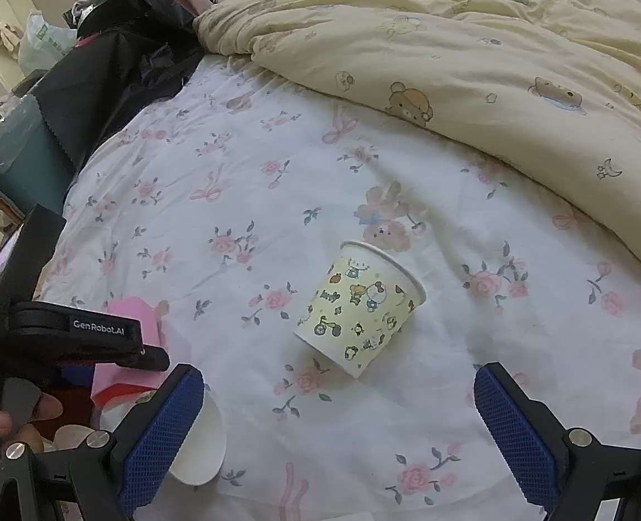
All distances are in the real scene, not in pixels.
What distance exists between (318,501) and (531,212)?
10.78 inches

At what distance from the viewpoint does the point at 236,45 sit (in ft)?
1.885

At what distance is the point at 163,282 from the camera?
32.4 centimetres

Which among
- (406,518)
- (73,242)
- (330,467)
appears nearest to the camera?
(406,518)

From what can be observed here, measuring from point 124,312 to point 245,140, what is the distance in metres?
0.263

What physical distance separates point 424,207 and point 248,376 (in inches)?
7.88

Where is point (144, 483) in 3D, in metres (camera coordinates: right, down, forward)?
(-0.047, 0.057, 0.067)

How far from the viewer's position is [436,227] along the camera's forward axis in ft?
0.885

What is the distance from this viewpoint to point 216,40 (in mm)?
633

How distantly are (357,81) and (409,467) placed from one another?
0.376m

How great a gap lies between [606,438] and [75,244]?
59.9 cm

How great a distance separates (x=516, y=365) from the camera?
0.638 feet

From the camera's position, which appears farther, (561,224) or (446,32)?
(446,32)

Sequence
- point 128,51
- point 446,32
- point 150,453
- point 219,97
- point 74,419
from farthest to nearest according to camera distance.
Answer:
point 128,51 → point 219,97 → point 446,32 → point 74,419 → point 150,453

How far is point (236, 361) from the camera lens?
0.258 m

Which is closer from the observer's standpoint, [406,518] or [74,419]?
[406,518]

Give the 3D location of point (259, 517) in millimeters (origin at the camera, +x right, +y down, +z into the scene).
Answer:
(-45, 177, 186)

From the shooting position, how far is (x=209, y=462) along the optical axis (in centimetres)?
19.7

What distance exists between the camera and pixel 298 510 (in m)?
0.184

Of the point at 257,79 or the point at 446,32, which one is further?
the point at 257,79

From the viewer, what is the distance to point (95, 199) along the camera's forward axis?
0.432m

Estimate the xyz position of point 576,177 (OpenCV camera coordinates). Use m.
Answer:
(0.198, -0.067, 0.206)

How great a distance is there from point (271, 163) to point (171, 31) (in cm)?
79.8
